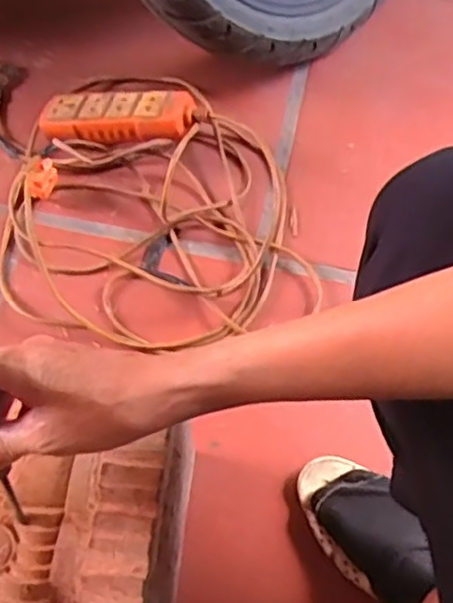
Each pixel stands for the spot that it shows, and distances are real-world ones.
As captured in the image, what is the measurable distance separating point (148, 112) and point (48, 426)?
519mm

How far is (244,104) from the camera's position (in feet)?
2.914

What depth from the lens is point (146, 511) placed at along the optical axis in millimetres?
437

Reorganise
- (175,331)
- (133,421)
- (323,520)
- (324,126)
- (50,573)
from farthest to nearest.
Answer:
(324,126), (175,331), (323,520), (50,573), (133,421)

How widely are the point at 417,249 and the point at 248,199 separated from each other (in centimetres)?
43.9

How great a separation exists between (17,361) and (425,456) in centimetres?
28.0

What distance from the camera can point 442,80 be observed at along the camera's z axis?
93.4cm

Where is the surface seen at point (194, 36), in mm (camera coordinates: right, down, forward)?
(-37, -306, 786)

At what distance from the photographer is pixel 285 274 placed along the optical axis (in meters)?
0.785

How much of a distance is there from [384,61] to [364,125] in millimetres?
134

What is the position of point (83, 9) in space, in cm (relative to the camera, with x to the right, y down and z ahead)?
(-20.1, -41.0, 94.9)

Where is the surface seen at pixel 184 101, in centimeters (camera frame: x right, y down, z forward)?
(-4.9, -23.1, 78.5)

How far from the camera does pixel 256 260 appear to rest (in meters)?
0.774

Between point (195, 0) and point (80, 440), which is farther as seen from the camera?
point (195, 0)

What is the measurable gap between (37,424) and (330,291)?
0.470 m

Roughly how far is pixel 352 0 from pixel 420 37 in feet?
0.460

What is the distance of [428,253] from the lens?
38.0 centimetres

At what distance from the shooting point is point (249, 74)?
0.900 meters

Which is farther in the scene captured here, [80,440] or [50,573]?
[50,573]

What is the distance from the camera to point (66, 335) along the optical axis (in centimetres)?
71.8

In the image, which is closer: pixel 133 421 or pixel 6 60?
pixel 133 421

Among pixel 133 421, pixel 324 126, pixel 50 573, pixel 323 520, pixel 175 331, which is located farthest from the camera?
pixel 324 126

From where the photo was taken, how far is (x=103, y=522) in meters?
0.433
